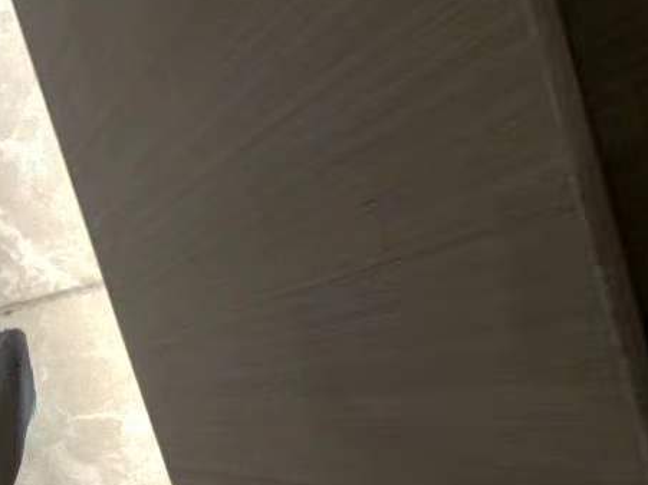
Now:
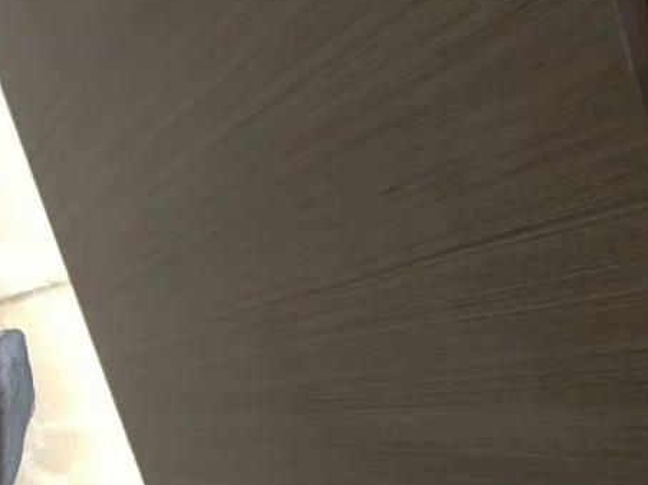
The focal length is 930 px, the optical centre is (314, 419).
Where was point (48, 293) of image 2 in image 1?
[82, 292]
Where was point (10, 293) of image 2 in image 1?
[48, 291]
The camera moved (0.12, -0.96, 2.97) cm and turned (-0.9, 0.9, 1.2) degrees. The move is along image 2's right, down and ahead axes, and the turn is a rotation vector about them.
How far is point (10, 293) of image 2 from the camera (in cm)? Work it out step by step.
Match in image 1: (48, 291)
Lens distortion: small
Corrected for the turn = (48, 291) rotated by (0.9, -0.9, -1.2) degrees = (29, 281)
Shift in x = 29 - 10 = 19 px
Pixels from centre = 29 - 314 = -285 px
Depth = (focal length * move right - pixels from centre * move ahead) / shift = (930 * 0.12 - (-285) * 2.97) / 19 = (111.6 - (-846.45)) / 19 = 958.05 / 19 = 50.4 cm
